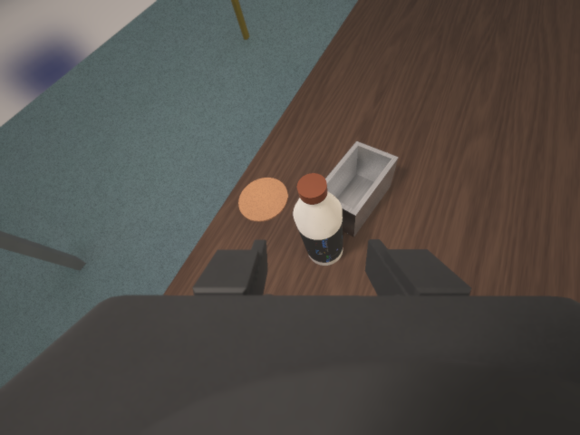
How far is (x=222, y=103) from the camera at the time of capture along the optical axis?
2224mm

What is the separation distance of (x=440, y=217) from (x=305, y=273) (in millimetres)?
231

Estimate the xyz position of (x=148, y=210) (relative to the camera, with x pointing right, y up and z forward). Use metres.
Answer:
(-1.060, 0.051, 1.774)

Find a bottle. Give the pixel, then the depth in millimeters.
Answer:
[319,219], 258 millimeters

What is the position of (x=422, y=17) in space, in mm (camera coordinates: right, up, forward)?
(357, 537, 639)

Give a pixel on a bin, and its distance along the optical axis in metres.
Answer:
(358,181), 0.433 metres

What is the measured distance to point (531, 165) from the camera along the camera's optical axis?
1.264 ft

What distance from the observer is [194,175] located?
1852 millimetres

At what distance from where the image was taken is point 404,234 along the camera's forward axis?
37.4 cm

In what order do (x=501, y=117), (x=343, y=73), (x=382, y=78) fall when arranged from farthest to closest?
(x=343, y=73)
(x=382, y=78)
(x=501, y=117)

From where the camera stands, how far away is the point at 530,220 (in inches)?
13.64

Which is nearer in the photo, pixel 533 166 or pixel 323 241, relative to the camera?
pixel 323 241

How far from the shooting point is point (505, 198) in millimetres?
369

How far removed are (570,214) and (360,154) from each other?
30.7 cm

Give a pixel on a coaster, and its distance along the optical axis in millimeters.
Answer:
(263, 199), 456 millimeters

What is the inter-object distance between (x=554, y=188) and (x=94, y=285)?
2.12m

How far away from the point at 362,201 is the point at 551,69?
514mm

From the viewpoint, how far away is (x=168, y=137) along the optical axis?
215.0cm

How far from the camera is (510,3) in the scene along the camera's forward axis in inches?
23.32

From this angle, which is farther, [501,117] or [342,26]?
[342,26]
